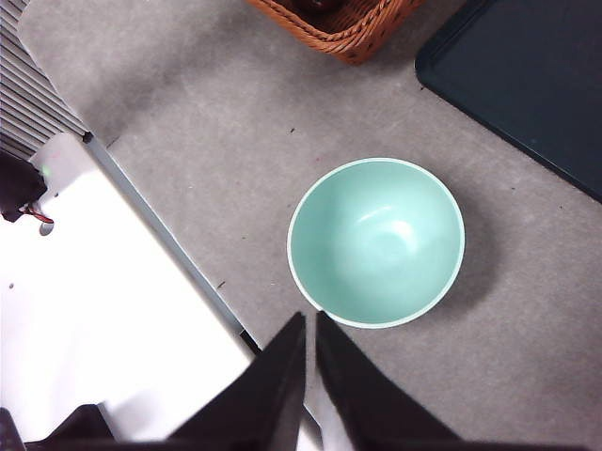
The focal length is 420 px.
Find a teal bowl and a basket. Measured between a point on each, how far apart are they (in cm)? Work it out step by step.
Teal bowl: at (374, 243), depth ~ 33.8 cm
Basket: at (350, 33), depth ~ 33.6 cm
Gap across the image ~ 16.8 cm
Depth gap = 33.8 - 33.6 = 0.2 cm
Total distance = sqrt(gap across the image**2 + depth gap**2) = sqrt(16.8**2 + 0.2**2) = 16.8 cm
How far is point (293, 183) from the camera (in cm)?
38.3
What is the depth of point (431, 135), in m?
0.36
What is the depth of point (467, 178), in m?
0.34
